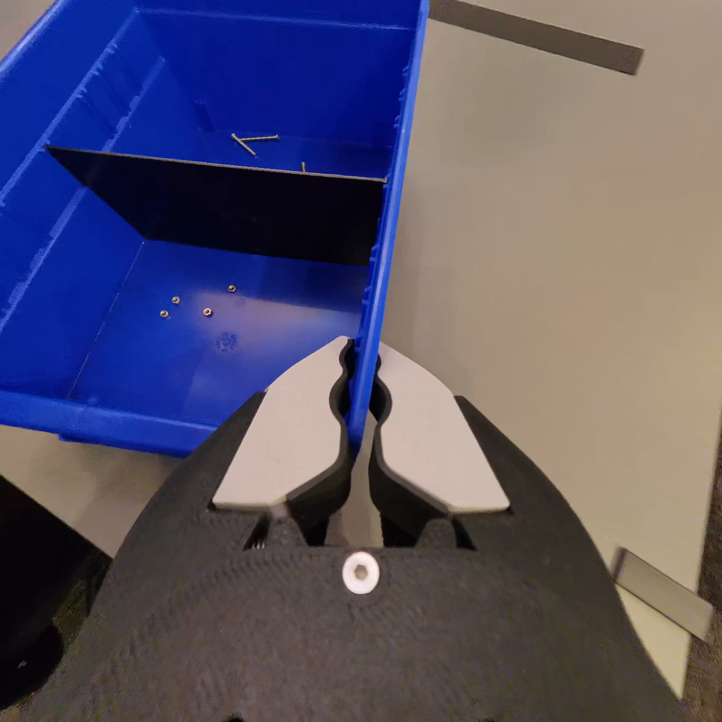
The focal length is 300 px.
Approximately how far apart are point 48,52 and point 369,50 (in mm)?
190

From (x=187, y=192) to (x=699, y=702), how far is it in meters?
0.39

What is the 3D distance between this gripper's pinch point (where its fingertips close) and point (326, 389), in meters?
0.05

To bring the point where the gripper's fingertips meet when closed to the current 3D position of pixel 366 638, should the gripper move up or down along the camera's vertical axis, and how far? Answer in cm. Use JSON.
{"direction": "down", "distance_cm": 4.7}

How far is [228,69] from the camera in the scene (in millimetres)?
236

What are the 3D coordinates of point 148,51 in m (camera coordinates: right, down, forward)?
(-0.156, -0.227, 0.222)

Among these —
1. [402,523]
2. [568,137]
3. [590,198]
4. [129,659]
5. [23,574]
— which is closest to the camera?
[129,659]

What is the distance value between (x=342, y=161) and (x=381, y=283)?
0.21m

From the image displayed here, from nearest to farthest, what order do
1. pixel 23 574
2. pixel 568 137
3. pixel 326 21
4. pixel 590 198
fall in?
pixel 326 21 → pixel 590 198 → pixel 568 137 → pixel 23 574

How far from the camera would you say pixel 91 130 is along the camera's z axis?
19.2 cm

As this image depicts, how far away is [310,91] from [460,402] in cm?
28.2

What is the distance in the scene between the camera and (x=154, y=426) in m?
0.13

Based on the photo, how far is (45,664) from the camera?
1.157 feet

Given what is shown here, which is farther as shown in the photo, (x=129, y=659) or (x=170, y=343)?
(x=170, y=343)

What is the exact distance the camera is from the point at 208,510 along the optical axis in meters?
0.06

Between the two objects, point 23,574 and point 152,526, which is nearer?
point 152,526

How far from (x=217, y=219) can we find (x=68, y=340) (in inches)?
4.82

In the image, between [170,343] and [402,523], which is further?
[170,343]

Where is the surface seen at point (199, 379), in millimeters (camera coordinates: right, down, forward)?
(-107, 12, 199)

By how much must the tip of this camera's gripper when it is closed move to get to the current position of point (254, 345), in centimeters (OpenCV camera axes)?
(-7.3, -0.3, 6.2)

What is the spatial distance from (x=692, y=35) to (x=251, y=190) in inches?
19.87

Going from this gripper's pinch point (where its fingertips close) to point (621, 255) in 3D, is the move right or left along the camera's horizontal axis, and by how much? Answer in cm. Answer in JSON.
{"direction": "right", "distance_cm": 20.0}

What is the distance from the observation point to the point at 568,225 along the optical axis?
0.799 feet

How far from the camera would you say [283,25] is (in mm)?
209

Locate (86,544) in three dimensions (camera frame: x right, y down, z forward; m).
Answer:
(-0.323, 0.216, 0.357)

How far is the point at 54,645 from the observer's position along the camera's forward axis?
14.57 inches

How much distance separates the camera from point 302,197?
175mm
